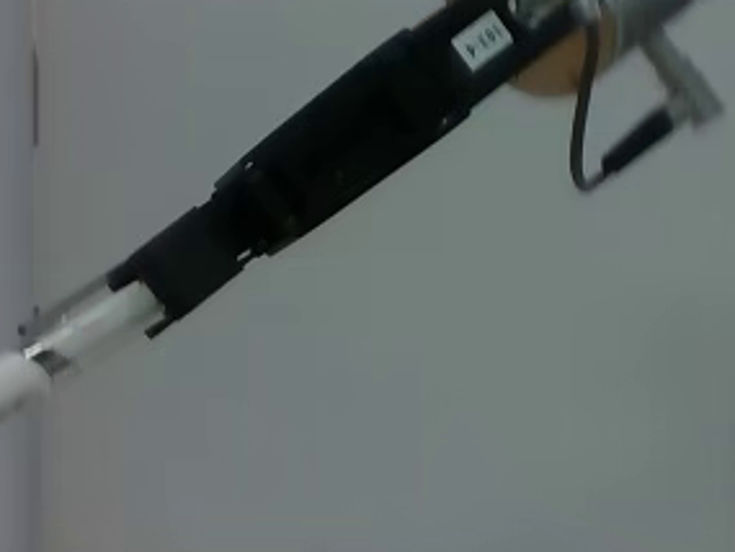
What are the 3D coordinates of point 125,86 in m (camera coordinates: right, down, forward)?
(-0.130, -0.102, 0.842)

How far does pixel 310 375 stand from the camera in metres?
0.834

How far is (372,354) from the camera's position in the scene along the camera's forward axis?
2.710 feet

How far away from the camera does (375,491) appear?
0.832 meters

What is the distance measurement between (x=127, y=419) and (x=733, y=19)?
0.381 m

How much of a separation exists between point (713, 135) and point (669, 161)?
24 mm

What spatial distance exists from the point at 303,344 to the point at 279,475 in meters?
0.073

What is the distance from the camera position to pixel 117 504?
865 millimetres

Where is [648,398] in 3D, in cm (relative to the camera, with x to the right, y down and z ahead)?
(14.2, 6.2, 79.8)

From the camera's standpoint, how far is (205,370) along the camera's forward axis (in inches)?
33.37

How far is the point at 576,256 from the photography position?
79.9 centimetres

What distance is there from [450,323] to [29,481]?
25.2cm

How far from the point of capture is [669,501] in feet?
2.623

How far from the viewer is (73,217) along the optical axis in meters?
0.856

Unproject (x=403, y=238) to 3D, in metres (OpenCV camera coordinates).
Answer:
(0.019, -0.020, 0.817)

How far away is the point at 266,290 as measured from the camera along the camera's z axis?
2.743 ft

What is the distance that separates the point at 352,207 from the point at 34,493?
0.792 ft

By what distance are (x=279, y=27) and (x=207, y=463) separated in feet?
0.780
